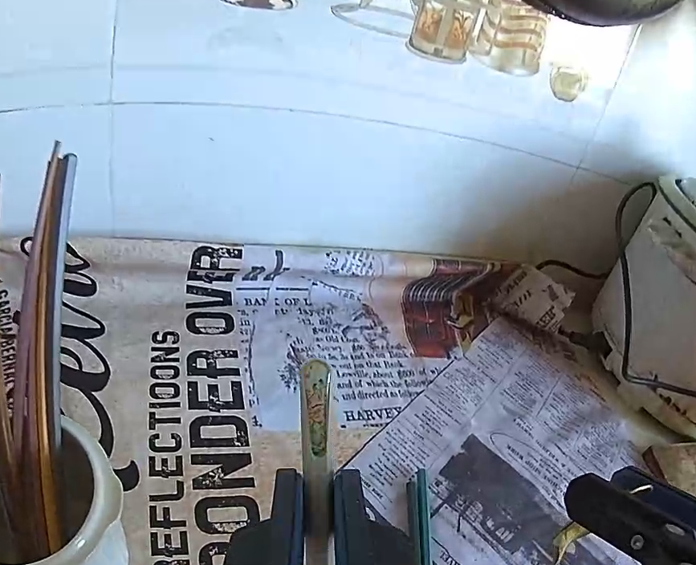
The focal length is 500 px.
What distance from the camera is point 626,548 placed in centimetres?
12.2

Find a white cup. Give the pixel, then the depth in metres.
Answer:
(36,526), 0.186 metres

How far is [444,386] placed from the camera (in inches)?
16.25

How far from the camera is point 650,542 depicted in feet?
0.37

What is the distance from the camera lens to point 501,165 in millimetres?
453

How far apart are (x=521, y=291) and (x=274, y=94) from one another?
1.047 feet

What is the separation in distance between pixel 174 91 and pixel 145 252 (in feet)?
0.43

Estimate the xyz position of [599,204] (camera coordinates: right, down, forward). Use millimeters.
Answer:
(288, -99, 514)

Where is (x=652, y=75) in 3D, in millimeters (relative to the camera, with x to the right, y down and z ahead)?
(318, -232, 416)

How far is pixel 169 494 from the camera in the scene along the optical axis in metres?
0.28

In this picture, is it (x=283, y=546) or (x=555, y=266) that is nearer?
(x=283, y=546)

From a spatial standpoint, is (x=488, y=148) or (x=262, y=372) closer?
(x=262, y=372)

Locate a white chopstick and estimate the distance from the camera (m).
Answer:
(318, 422), 0.122 m

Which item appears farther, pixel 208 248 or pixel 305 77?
pixel 208 248

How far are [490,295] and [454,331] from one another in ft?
0.24

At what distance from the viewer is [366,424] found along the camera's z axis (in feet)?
1.19

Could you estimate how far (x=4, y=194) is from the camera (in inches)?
13.08

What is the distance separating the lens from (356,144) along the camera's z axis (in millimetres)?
406

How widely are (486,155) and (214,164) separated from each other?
0.24 meters
